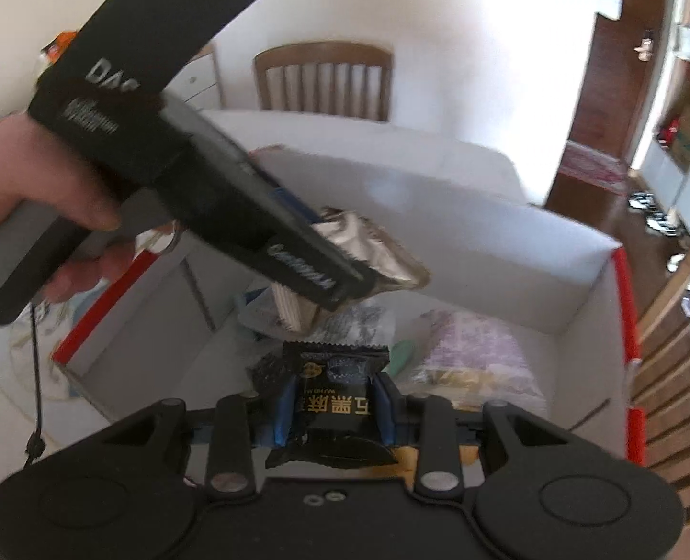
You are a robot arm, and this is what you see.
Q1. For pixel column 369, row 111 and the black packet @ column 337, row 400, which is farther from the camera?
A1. Pixel column 369, row 111

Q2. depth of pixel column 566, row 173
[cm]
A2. 193.4cm

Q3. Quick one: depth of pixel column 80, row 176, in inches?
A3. 3.3in

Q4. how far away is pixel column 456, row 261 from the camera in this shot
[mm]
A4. 257mm

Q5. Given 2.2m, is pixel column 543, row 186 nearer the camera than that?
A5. Yes

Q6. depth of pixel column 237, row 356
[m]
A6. 0.249m

